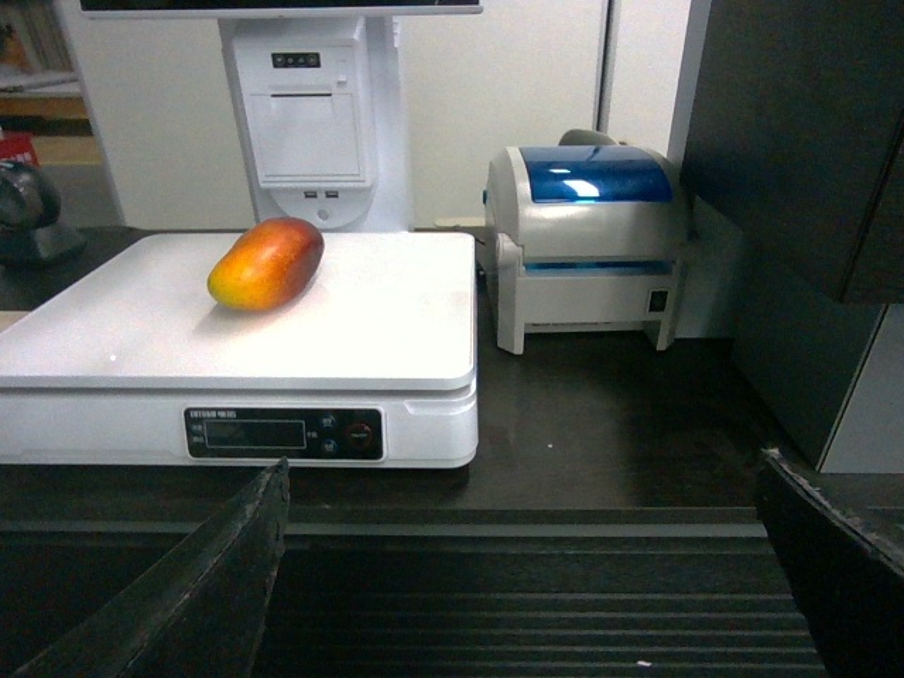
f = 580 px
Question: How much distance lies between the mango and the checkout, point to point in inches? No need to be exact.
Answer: 12

